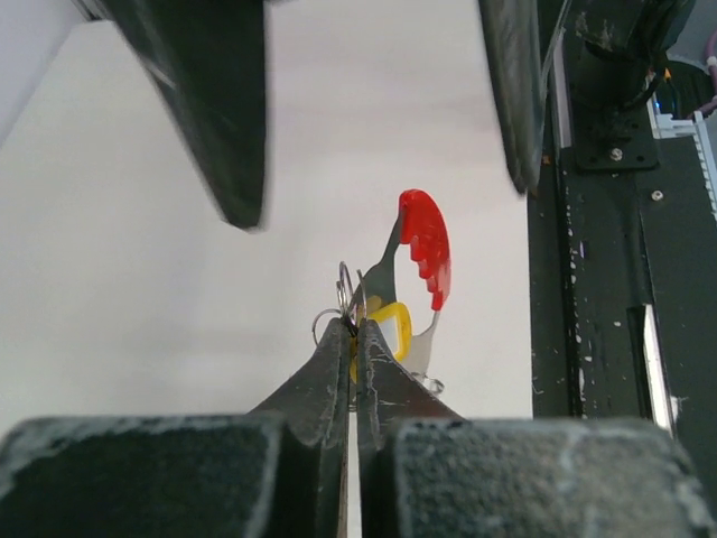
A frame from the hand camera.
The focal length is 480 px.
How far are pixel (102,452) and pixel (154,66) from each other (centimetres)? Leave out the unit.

10.0

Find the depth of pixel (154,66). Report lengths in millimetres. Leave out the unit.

109

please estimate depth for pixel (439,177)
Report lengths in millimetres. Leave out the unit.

491

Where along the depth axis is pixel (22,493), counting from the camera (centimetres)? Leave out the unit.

3.1

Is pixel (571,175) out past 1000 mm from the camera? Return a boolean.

False

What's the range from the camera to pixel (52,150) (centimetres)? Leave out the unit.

64.3

